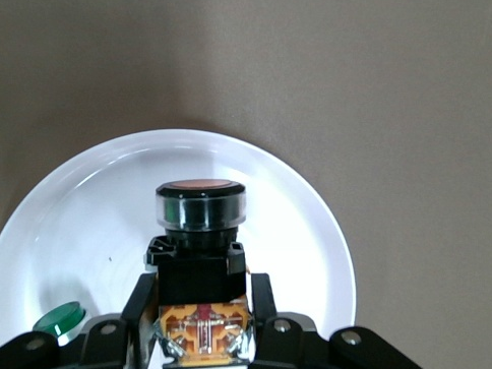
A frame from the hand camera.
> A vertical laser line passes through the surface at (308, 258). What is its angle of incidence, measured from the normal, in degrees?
Approximately 2°.
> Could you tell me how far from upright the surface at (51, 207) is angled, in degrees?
Approximately 66°.
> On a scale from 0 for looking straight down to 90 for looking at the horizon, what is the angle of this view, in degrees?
Approximately 14°.
